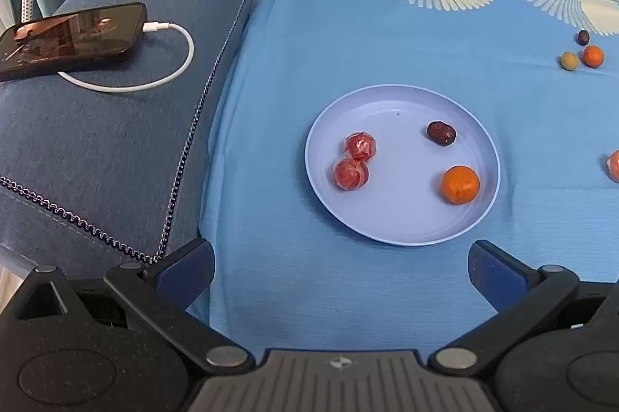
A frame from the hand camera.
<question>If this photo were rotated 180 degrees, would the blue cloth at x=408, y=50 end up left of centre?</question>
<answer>Yes</answer>
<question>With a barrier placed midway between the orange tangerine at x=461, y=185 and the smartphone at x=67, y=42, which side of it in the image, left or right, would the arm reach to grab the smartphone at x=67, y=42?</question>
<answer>Left</answer>
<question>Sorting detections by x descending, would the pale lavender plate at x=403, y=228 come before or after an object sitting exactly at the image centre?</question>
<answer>Before</answer>
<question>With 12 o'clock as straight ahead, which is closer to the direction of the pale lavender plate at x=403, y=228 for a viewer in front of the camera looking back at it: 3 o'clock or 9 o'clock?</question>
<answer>9 o'clock</answer>
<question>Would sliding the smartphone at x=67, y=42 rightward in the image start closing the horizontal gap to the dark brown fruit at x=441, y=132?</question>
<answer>Yes</answer>
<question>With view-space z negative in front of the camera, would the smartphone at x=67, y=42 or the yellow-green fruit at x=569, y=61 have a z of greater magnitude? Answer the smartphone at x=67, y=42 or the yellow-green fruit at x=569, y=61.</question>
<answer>The yellow-green fruit</answer>
